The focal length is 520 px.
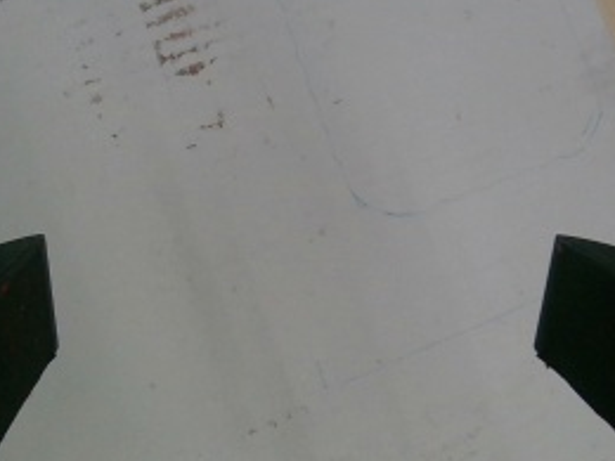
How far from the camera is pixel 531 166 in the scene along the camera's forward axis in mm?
329

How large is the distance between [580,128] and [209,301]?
0.253 metres

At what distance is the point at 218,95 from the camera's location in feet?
0.929

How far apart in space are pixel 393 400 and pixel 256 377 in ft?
0.254

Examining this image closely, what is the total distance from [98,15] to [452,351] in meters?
0.273

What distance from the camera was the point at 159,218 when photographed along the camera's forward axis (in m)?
0.268

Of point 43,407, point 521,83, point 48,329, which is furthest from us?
point 521,83

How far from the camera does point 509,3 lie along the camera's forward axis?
339 mm

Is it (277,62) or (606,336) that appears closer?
(606,336)

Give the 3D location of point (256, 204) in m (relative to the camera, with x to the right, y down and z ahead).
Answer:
(-0.029, -0.014, 0.282)

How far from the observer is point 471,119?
12.68 inches

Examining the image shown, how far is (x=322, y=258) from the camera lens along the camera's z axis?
28.8 centimetres

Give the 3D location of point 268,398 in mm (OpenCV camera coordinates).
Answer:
(-21, 89, 272)

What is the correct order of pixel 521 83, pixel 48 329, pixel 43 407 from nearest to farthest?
pixel 48 329 → pixel 43 407 → pixel 521 83

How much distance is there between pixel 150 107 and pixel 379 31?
0.144 m

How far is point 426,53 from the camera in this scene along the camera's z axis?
0.320 metres

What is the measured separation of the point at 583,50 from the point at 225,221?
0.255 m

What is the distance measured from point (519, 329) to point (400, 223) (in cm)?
9.3

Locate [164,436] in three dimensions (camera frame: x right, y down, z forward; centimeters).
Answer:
(-7.3, 10.5, 25.7)

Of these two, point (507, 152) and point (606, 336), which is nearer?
point (606, 336)

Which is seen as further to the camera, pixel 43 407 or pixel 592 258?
pixel 43 407

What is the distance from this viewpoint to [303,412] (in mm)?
276

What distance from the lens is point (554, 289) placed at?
96mm
